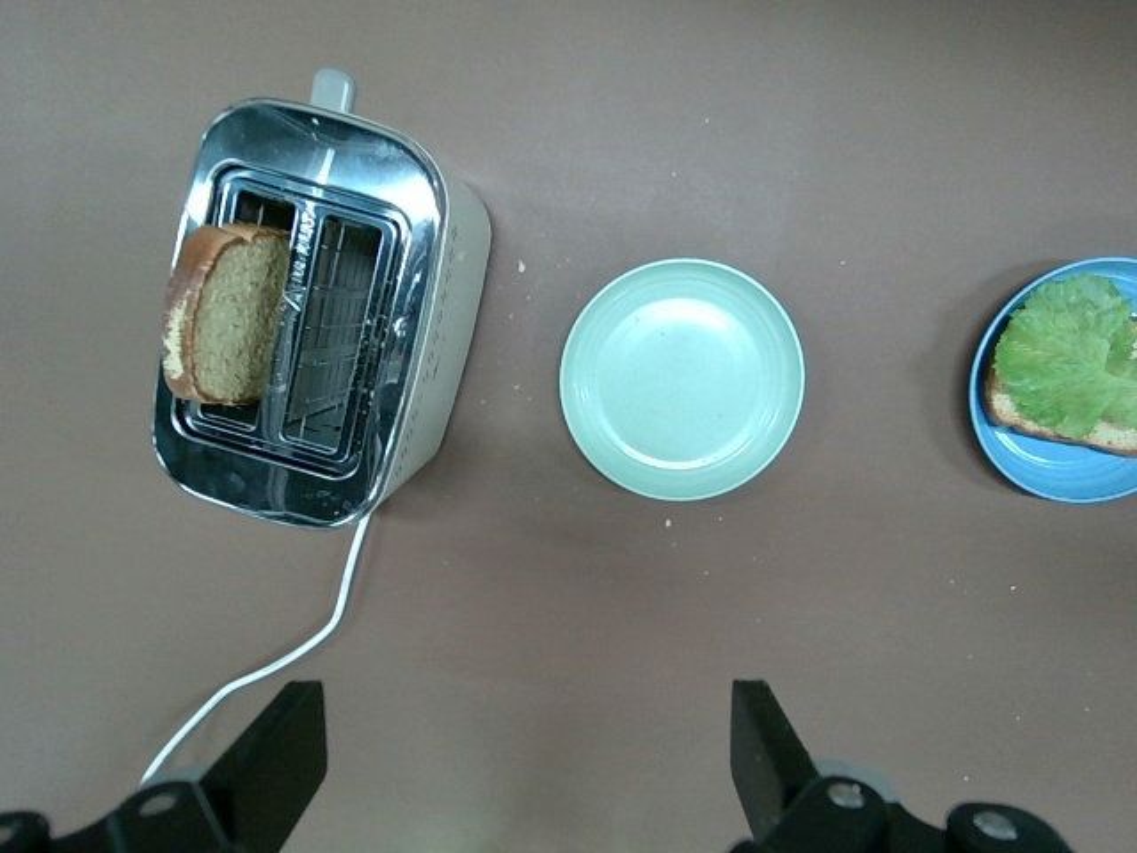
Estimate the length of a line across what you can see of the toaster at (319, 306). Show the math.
Real size: about 24.3 cm
Opposite edges: (272, 519), (361, 120)
Size in the image = sqrt((361 - 272)^2 + (519 - 120)^2) = 409 px
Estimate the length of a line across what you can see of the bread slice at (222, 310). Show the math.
Real size: about 10.2 cm
Opposite edges: (206, 403), (237, 224)
Size in the image = sqrt((237 - 206)^2 + (403 - 224)^2) = 182 px
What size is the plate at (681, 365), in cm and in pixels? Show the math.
Real size: about 19.8 cm
Opposite edges: (560, 380), (803, 380)
Size in the image = 803 - 560 = 243 px
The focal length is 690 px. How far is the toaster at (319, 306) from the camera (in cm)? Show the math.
Distance = focal length * real size / size in the image = 690 * 24.3 / 409 = 41.0 cm
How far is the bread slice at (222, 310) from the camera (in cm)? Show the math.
Distance = focal length * real size / size in the image = 690 * 10.2 / 182 = 38.7 cm
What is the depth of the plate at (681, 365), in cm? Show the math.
Distance = focal length * real size / size in the image = 690 * 19.8 / 243 = 56.2 cm
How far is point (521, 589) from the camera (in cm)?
62.5
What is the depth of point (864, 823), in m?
0.097
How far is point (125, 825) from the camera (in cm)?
9.8
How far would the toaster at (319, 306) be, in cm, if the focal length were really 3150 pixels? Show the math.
Distance = focal length * real size / size in the image = 3150 * 24.3 / 409 = 187.2 cm
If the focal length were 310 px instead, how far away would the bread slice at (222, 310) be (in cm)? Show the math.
Distance = focal length * real size / size in the image = 310 * 10.2 / 182 = 17.4 cm
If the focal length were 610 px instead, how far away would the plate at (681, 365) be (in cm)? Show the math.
Distance = focal length * real size / size in the image = 610 * 19.8 / 243 = 49.7 cm
